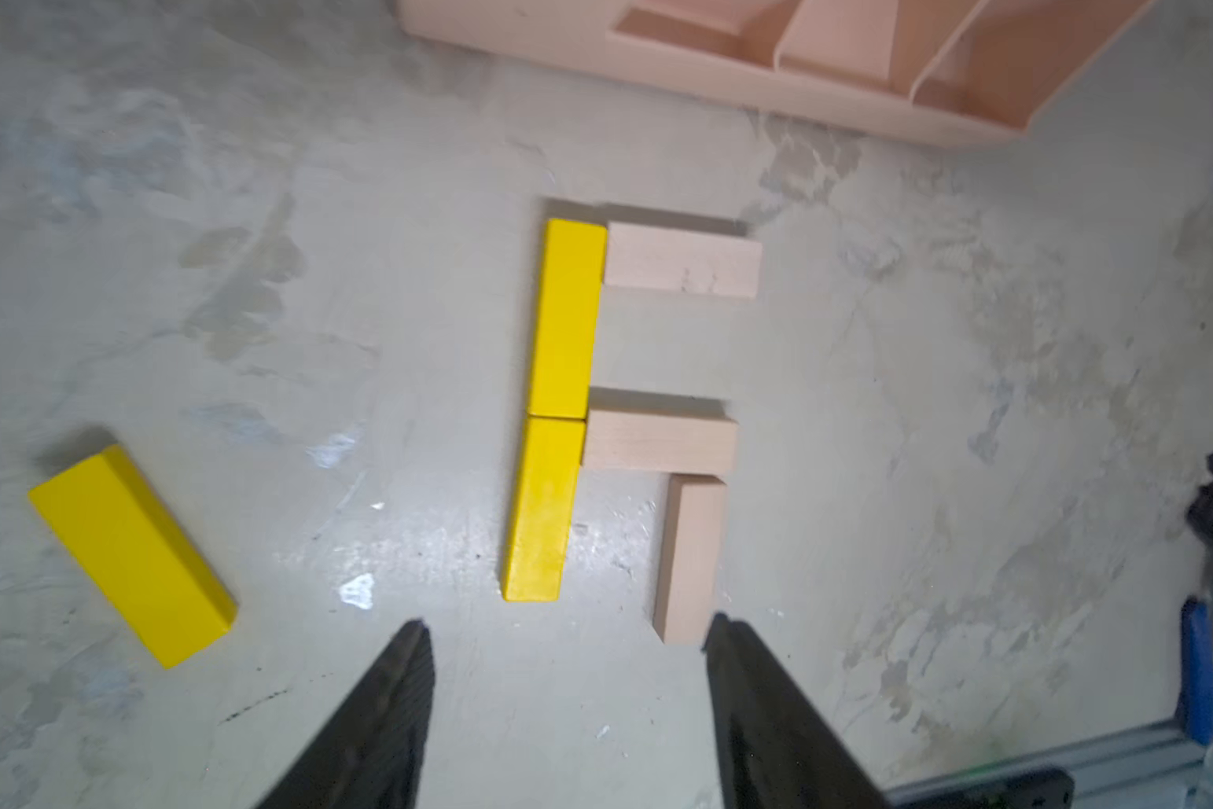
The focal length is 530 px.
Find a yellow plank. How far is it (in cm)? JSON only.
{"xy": [99, 505], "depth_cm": 21.1}
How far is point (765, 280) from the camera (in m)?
0.295
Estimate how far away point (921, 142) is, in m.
0.302
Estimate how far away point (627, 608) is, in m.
0.300
